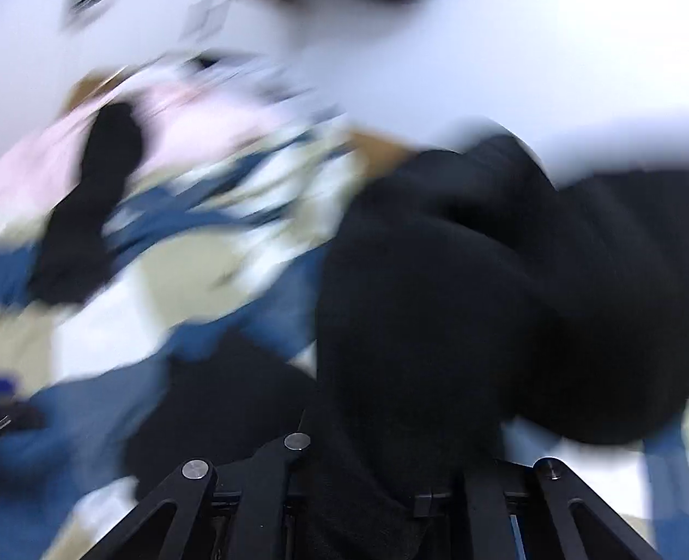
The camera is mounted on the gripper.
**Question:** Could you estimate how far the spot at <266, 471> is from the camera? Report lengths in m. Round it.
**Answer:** Around 0.07 m.

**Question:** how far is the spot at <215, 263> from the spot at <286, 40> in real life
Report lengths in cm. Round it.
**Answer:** About 112 cm.

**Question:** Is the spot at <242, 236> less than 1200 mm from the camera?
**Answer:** yes

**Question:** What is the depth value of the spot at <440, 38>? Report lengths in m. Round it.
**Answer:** I'd say 0.80 m.

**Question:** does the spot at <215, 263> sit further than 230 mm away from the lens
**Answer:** yes

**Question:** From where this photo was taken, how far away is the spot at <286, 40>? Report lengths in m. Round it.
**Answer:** 1.07 m or so.

